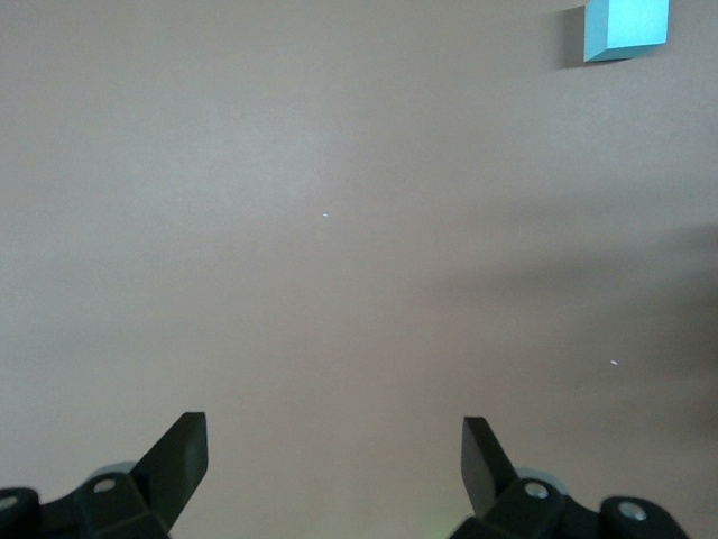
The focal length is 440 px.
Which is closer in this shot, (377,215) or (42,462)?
(377,215)

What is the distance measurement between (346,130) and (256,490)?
545 mm

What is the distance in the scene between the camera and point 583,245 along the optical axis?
1.824 ft

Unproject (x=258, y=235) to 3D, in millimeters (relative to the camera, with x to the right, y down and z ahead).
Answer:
(-139, -52, 580)

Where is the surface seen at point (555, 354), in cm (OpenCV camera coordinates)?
(26.3, 10.9, 58.9)

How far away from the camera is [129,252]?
596mm

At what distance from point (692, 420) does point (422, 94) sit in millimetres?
574

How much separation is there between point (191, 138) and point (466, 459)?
540mm

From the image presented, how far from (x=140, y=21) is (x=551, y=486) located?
0.65 meters

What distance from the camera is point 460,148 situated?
541 mm

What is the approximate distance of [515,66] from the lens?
51.7 centimetres

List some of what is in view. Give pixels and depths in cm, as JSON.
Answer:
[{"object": "light blue block", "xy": [626, 28], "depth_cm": 44.8}]

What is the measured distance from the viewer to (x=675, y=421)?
0.60 m

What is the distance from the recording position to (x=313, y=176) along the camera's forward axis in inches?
22.02

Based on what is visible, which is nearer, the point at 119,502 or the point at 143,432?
the point at 119,502

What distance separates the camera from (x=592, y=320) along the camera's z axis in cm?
57.6

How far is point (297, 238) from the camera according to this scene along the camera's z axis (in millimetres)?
577
